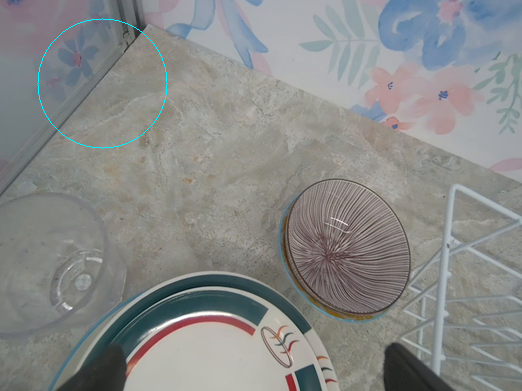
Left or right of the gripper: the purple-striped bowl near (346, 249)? right
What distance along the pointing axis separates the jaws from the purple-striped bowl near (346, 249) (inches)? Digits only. 6.6
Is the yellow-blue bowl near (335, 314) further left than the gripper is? No
